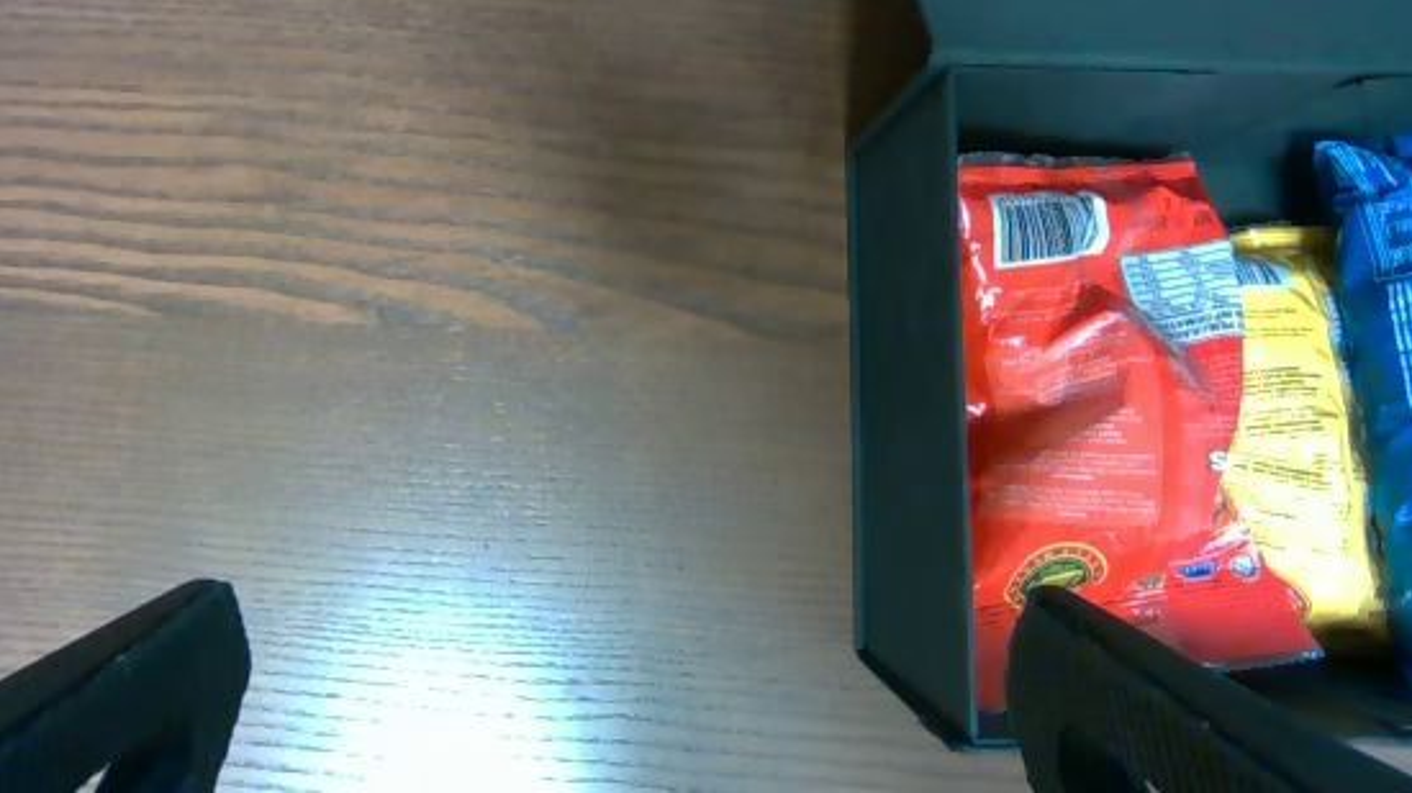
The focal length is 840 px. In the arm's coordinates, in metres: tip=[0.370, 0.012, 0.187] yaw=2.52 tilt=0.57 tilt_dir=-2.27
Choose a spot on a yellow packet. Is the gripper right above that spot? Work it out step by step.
Yellow packet: at (1295, 476)
Spot straight below the gripper: (590, 494)
Offset right in the image ≈ 0.214 m
Offset up in the image ≈ 0.011 m
Image right, in the arm's axes = (cos(yaw), sin(yaw)) = (cos(2.52), sin(2.52)) = (-0.813, 0.582)
Image up, in the arm's axes = (-sin(yaw), cos(yaw)) = (-0.582, -0.813)
Move = offset right × image right + offset up × image up = 0.214 × (-0.813, 0.582) + 0.011 × (-0.582, -0.813) = (-0.180, 0.116) m
Goal = tip + move = (0.370, 0.012) + (-0.180, 0.116) = (0.190, 0.128) m
Length of the move = √((-0.180)² + 0.116²) = 0.214 m
Lined up (within 0.02 m)? 0.214 ≥ 0.02, so no
